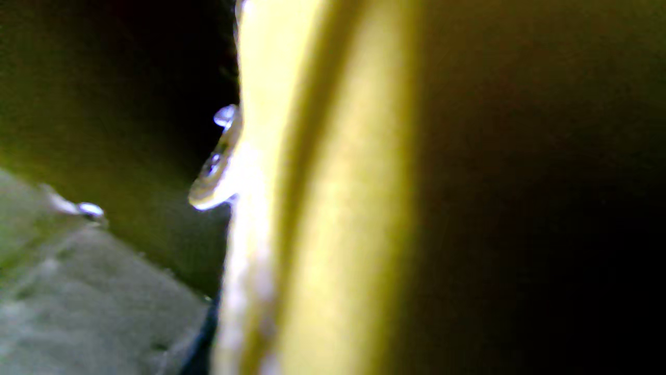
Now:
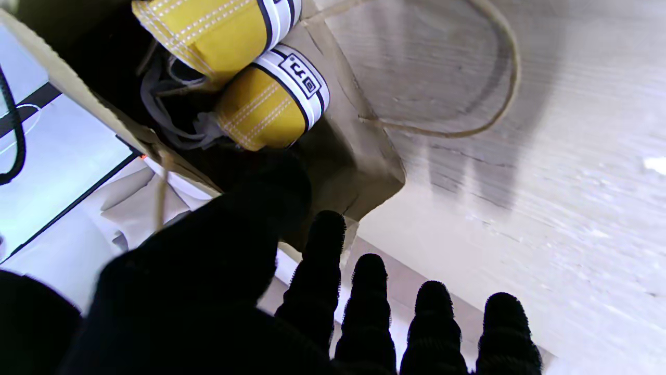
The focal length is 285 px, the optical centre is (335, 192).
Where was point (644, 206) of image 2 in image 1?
out of view
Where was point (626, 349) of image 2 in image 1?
out of view
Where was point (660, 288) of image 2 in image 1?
out of view
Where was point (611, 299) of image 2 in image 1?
out of view
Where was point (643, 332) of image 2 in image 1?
out of view
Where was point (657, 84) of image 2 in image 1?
out of view
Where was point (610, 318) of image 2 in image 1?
out of view
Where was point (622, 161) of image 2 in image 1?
out of view
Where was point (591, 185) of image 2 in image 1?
out of view
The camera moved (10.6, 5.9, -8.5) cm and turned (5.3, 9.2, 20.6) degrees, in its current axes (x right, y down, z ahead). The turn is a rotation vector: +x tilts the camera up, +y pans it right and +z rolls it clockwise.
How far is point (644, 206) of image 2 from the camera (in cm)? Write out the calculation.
In image 1: out of view, so can't triangulate
Estimated depth ≈ 12.2 cm
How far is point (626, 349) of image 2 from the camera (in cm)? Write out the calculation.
In image 1: out of view, so can't triangulate
Estimated depth ≈ 22.1 cm
